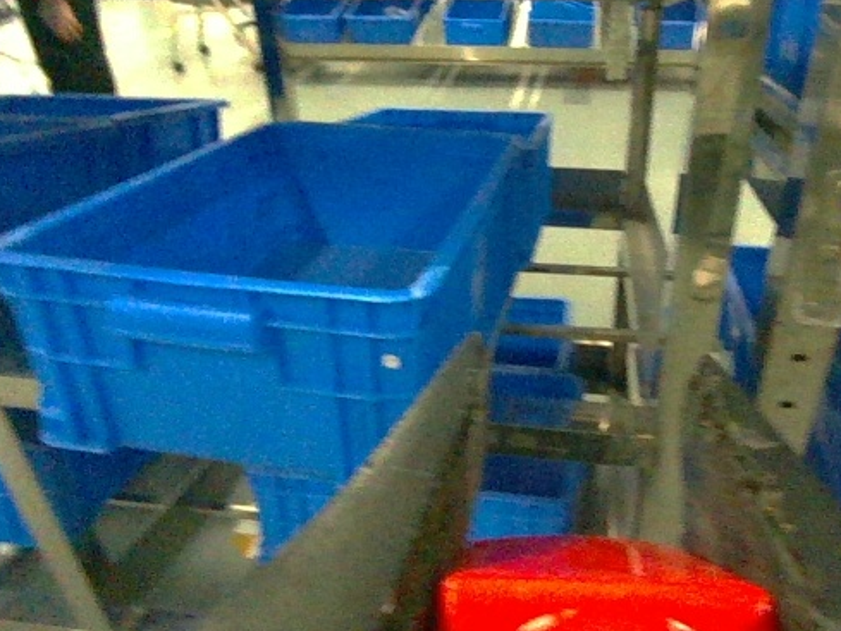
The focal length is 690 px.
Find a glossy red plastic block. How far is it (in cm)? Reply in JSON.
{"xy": [547, 588], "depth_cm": 6.3}
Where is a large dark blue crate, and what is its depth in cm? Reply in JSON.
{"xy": [250, 305], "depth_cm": 43.9}
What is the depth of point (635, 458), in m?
0.609
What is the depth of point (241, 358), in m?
0.463
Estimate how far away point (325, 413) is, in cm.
47.3
